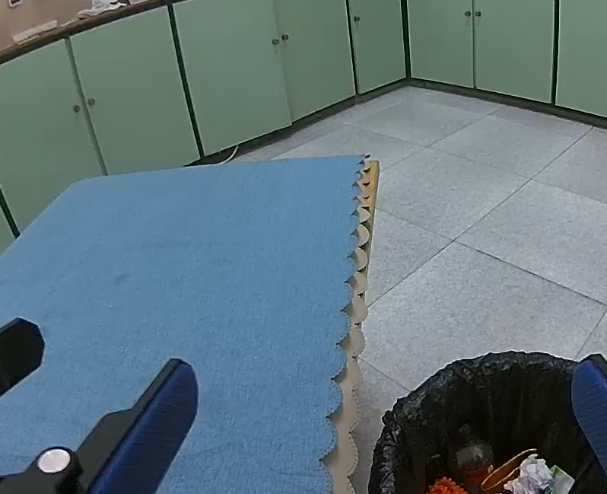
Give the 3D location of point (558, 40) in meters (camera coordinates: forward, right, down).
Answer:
(1.745, 1.133, -0.948)

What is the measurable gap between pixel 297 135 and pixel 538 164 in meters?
1.131

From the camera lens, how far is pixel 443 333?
102.1 cm

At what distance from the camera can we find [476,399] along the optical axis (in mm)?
573

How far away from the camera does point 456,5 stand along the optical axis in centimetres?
208.5

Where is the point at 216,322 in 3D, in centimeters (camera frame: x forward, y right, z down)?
(42.1, -8.1, 6.9)

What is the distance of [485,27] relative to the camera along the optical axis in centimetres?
201.8

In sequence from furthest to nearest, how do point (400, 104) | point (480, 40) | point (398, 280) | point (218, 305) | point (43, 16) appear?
point (400, 104)
point (480, 40)
point (43, 16)
point (398, 280)
point (218, 305)

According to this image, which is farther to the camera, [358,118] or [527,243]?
[358,118]

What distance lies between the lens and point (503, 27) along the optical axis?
1938mm

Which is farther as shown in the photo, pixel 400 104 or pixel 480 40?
pixel 400 104

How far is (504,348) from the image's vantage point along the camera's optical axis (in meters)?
0.940

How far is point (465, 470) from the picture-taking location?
591 millimetres

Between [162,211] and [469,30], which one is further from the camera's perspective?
[469,30]

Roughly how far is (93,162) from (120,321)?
56.74 inches

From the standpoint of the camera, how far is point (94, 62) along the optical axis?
152.8 centimetres

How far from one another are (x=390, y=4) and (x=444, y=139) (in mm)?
968

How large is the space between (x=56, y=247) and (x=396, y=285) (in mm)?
841

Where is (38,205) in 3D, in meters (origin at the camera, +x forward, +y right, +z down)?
(1.587, -1.031, -0.145)

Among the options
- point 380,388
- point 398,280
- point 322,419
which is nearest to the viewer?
point 322,419

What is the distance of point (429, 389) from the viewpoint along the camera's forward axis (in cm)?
55.6

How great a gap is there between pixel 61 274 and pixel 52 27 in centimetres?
149.7

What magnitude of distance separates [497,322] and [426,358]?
202 mm
